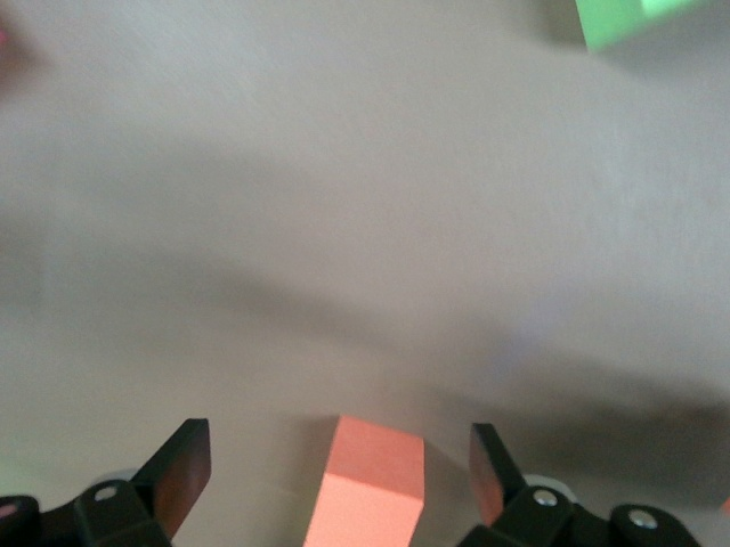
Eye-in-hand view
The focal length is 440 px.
Q: In the left-right direction, how far is the green block at (627,17) from the fingers?
[1] 12.8 centimeters left [2] 12.8 centimeters right
A: 2
Q: To point directly at the green block at (627,17), which way does the arm need to shift in the wrist camera view, upward or downward?
[1] down [2] up
A: 2
Q: Is the gripper going to be short of the green block at (627,17) even after moving 3 centimeters in the direction it points?
[1] Yes [2] No
A: 1
